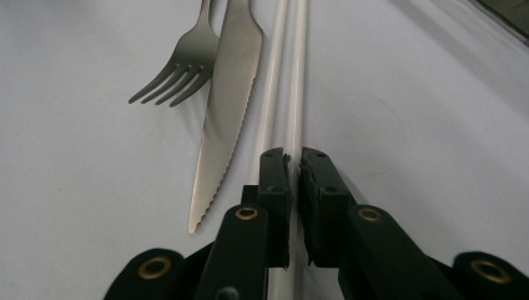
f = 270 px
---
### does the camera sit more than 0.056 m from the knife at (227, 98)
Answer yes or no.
yes

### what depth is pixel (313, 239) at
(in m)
0.075 m

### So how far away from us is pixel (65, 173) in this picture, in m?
0.118 m

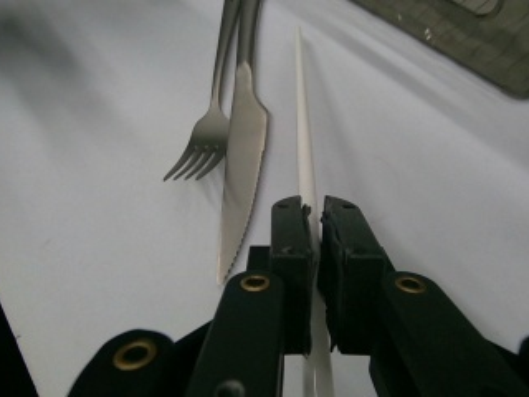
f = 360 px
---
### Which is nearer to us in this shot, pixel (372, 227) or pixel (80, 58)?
pixel (372, 227)

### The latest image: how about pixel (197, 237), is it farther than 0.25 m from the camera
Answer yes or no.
no

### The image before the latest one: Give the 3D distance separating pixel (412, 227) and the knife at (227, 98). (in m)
0.092 m

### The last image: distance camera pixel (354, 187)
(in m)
0.174 m

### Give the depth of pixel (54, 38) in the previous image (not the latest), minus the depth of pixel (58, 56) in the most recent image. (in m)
-0.114 m

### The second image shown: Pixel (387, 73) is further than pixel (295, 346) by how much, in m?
0.129 m

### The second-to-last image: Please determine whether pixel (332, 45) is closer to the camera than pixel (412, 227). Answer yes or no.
no

